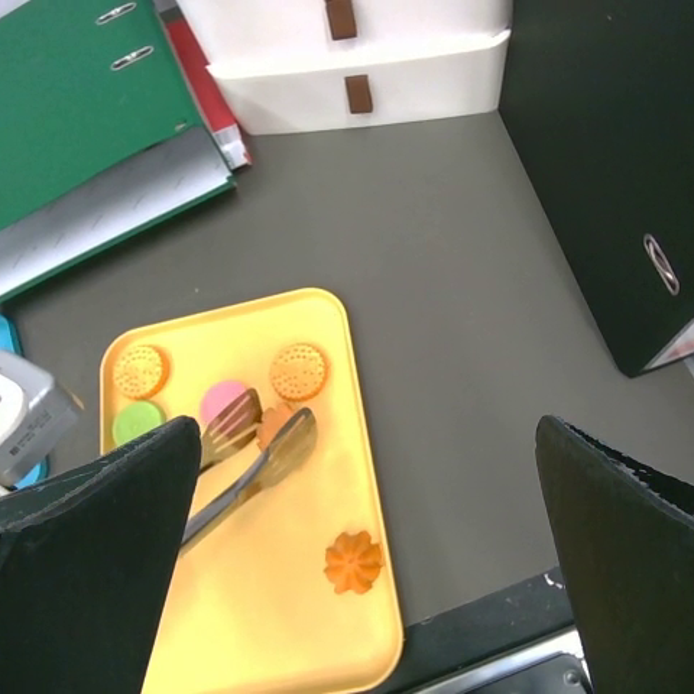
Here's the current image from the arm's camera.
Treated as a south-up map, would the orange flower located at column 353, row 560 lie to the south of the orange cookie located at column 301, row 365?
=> No.
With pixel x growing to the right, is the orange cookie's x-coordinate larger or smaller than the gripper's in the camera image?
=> Smaller.
